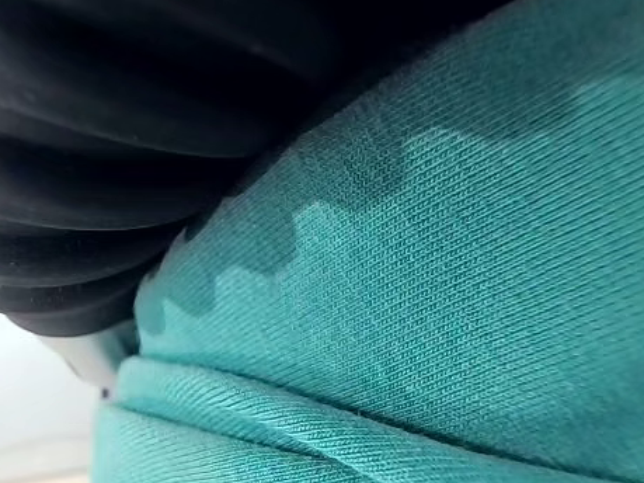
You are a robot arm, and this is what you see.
Input: At what distance from the camera does the green cloth located at column 474, row 347 appear (m)?
Output: 0.062 m.
Input: At what distance from the camera does the spot at pixel column 428, row 110 appear (m)?
Output: 0.065 m.
Input: At what distance from the camera does the spot at pixel column 417, row 103 appear (m)?
Output: 0.065 m.
Input: At what distance from the camera does the spot at pixel column 366, row 434 appear (m)?
Output: 0.064 m.
Input: At what distance from the camera does the spot at pixel column 27, row 13 appear (m)?
Output: 0.054 m.
Input: At what distance from the camera does the spot at pixel column 336, row 459 appear (m)?
Output: 0.066 m.
Input: How far is the green cloth located at column 474, row 347 to the spot at pixel column 336, row 459 (m)?
Output: 0.029 m.
Input: Depth to the spot at pixel column 201, row 299, please. (in m)
Output: 0.079 m.
